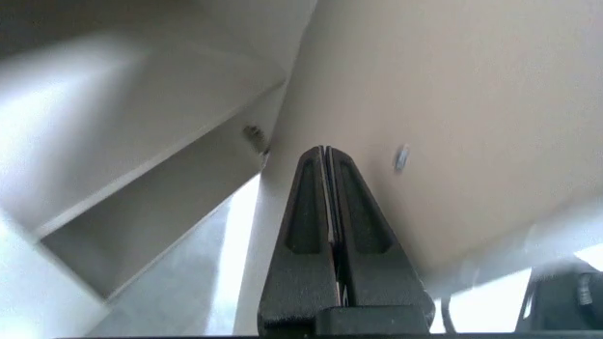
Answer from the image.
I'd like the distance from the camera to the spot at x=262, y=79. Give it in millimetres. 481mm
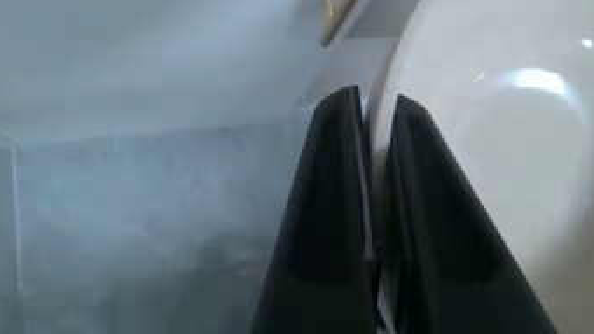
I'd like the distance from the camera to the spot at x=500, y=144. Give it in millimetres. 173mm
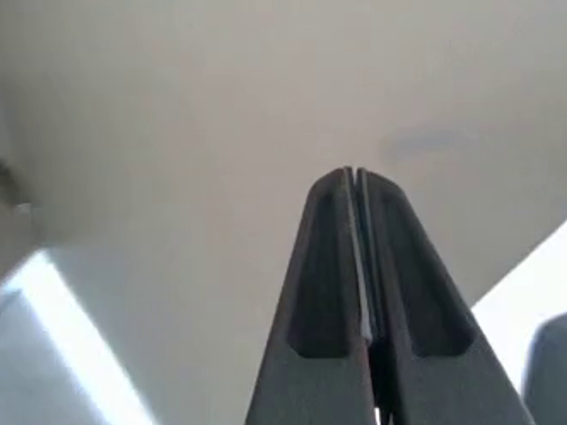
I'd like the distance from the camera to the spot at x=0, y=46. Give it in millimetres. 416mm
